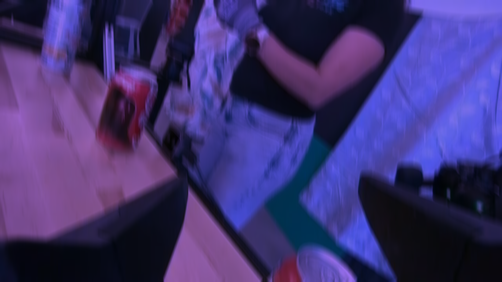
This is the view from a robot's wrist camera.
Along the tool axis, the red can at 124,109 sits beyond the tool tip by 273 mm.
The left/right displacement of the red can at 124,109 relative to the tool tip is 202 mm to the left.
